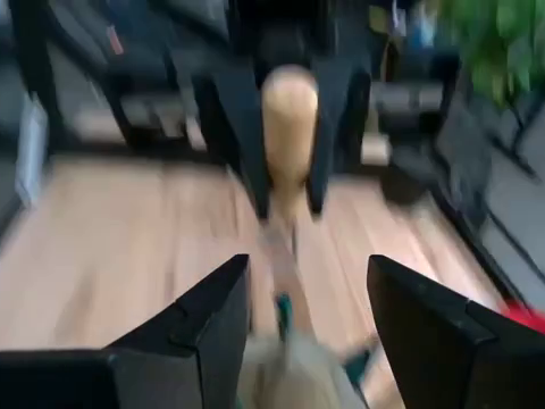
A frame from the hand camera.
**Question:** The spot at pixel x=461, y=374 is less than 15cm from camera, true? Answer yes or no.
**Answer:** Yes.

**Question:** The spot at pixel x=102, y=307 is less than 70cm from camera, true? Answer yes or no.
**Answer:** Yes.

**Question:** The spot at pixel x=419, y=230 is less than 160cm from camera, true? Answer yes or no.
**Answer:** Yes.

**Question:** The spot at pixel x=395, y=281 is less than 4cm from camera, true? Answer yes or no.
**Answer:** No.

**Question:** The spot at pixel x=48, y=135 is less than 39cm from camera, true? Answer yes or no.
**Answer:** No.

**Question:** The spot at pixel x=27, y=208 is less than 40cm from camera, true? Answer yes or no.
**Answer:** No.

